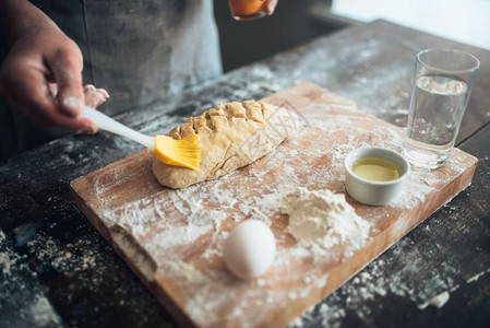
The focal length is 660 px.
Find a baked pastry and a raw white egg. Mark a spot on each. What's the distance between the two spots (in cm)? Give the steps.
Baked pastry: pixel (228, 140), depth ≈ 75.3 cm
Raw white egg: pixel (250, 249), depth ≈ 61.0 cm
Gap in the image plane ≈ 10.9 cm
Depth gap = 75.3 − 61.0 = 14.3 cm
Total distance = √(gap in the image plane² + depth gap²) = √(10.9² + 14.3²) = 18.0 cm
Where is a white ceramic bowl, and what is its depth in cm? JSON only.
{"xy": [370, 186], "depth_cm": 68.3}
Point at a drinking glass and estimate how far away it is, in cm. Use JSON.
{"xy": [438, 104], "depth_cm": 74.0}
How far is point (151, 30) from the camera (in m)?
0.947
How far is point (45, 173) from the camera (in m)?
0.799
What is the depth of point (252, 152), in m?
0.766
